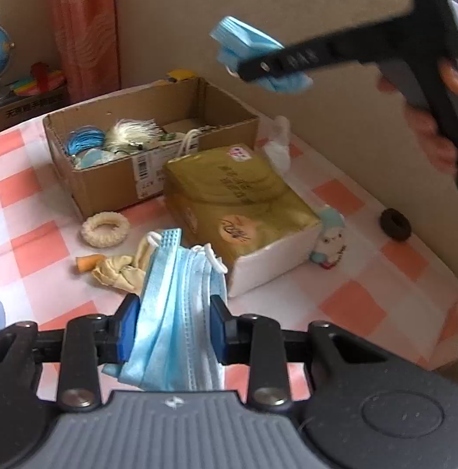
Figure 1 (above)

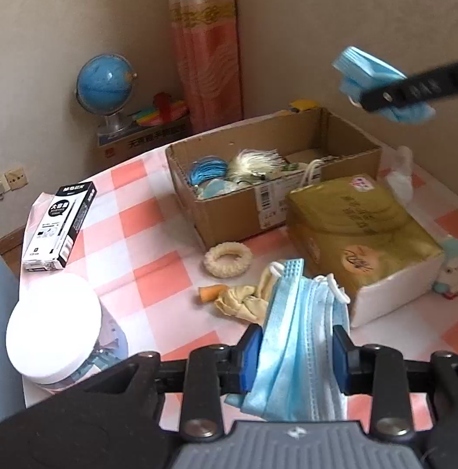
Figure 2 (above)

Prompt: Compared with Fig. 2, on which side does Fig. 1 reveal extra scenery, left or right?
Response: right

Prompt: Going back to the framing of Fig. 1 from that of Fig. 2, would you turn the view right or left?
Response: right

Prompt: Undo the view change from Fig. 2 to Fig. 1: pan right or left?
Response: left

